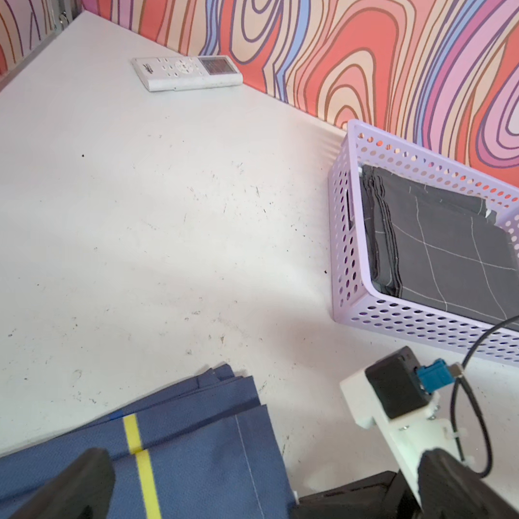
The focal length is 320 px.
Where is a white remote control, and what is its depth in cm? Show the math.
Position in the image: (180, 72)
Endpoints: (138, 75), (238, 70)
Span in pixels = √((238 - 138)² + (75 - 70)²) = 100 px
True span ≈ 15.2 cm
Depth = focal length · true span / span in pixels = 320 · 15.2 / 100 = 48.6 cm
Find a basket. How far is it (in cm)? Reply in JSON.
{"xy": [367, 309], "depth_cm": 33.2}
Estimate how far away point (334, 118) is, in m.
0.586
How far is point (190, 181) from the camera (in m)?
0.397
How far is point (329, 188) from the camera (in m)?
0.476
